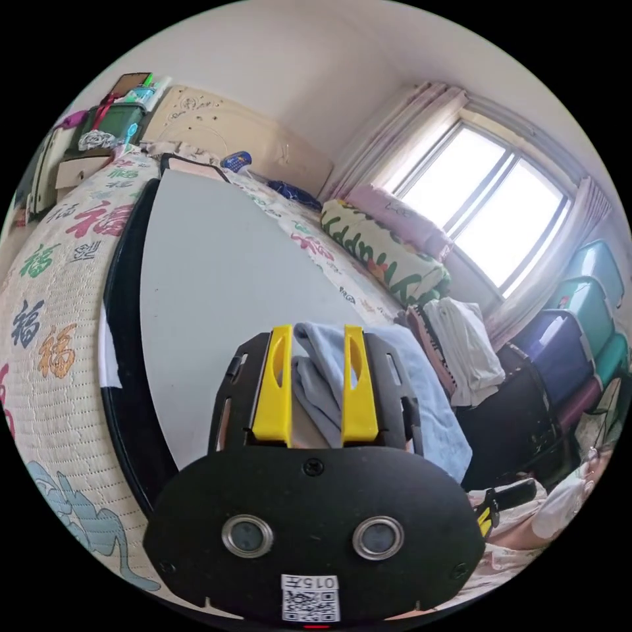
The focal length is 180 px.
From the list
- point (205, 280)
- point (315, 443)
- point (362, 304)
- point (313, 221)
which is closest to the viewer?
point (315, 443)

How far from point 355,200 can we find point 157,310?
157.6 centimetres

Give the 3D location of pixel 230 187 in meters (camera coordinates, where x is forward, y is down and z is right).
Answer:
(0.796, -0.752, -0.493)

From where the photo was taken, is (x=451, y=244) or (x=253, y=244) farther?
(x=451, y=244)

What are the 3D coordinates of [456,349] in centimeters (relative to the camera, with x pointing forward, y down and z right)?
(54.4, 9.8, 48.9)

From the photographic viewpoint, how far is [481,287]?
1130 millimetres

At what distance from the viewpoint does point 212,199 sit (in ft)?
1.760

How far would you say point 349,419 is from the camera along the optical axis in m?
0.066

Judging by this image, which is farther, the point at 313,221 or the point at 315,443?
the point at 313,221

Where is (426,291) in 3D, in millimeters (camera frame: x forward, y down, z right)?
(906, -167, 592)

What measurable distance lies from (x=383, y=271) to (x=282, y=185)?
1.380 m

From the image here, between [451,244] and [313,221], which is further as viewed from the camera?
[313,221]

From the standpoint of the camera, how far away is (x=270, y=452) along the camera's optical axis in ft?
0.160

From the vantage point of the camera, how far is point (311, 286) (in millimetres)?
466

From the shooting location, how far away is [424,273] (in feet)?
2.974

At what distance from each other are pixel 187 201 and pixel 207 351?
556mm

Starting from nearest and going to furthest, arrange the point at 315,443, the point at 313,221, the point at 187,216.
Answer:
1. the point at 315,443
2. the point at 187,216
3. the point at 313,221

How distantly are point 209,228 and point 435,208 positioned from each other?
2.183 meters

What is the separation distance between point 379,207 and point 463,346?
44.60 inches

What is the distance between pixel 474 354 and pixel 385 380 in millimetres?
673

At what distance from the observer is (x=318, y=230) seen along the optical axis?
3.880 ft

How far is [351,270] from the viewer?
0.879 m

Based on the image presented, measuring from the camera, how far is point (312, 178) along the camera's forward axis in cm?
194.5
